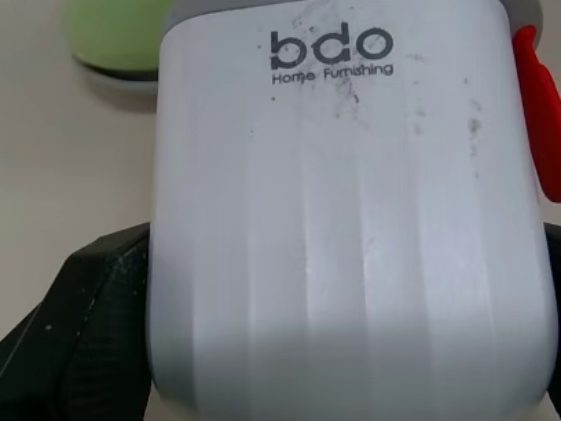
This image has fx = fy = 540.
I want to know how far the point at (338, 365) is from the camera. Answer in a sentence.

The photo places the point at (338, 365) at a depth of 0.069 m.

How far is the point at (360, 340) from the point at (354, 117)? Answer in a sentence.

The vector from the point at (360, 340) to the point at (354, 117) has a length of 0.032 m.

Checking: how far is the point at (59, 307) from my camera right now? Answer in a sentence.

Along the camera's viewing axis, the point at (59, 307) is 0.067 m out.

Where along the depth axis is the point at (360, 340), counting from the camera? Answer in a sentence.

The point at (360, 340) has a depth from the camera of 0.069 m.

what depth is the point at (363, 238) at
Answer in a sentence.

In camera coordinates, the point at (363, 238) has a depth of 0.072 m.

